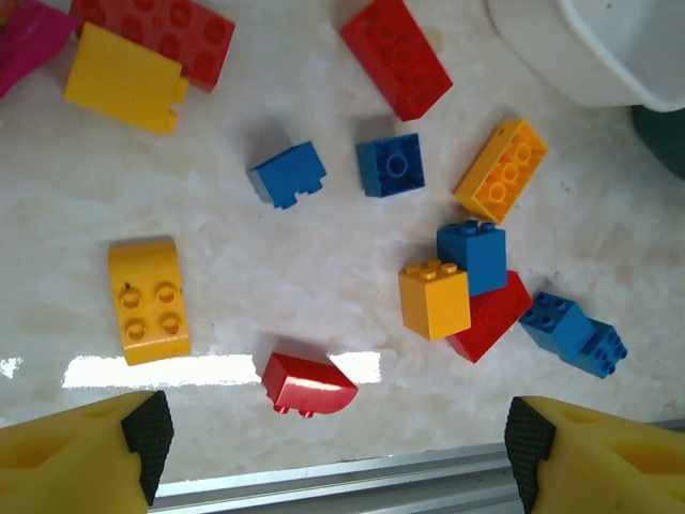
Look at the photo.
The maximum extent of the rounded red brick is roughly 5 cm.
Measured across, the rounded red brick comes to 3 cm.
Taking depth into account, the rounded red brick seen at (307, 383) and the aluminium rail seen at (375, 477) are 13 cm apart.
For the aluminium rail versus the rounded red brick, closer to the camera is the rounded red brick.
